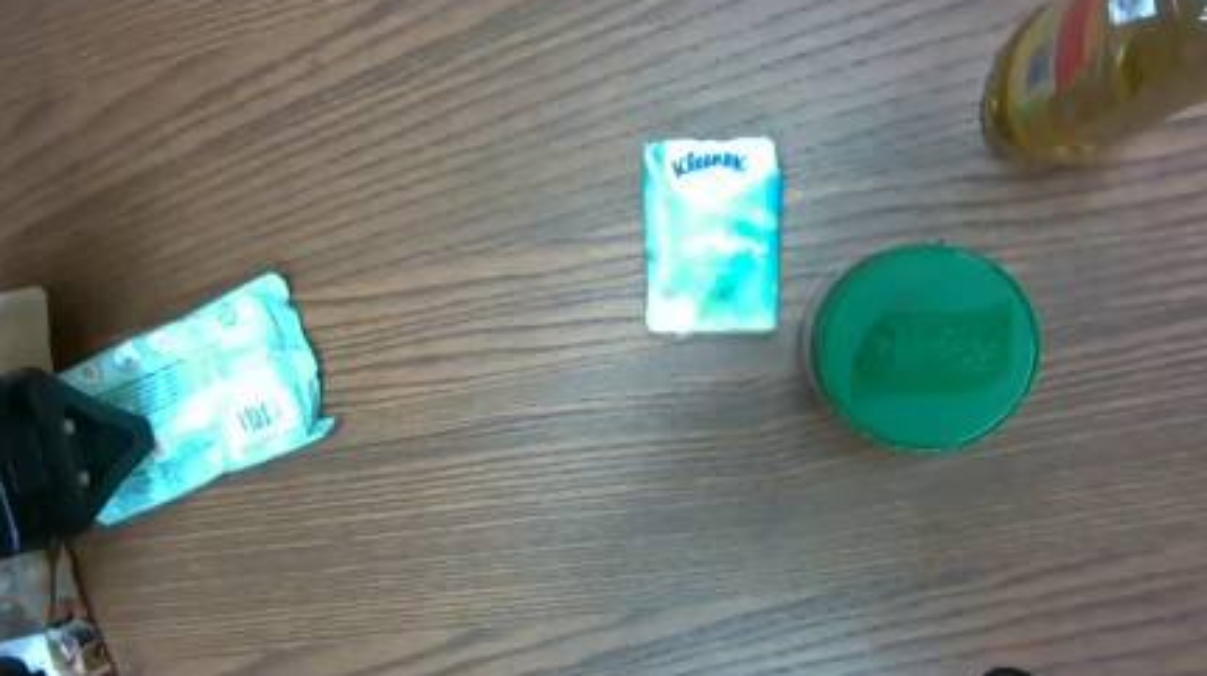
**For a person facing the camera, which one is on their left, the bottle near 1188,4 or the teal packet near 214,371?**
The bottle

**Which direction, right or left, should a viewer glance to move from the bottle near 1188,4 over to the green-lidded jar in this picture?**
Left

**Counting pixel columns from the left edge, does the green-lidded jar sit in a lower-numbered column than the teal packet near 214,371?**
No

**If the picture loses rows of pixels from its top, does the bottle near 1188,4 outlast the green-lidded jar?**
No

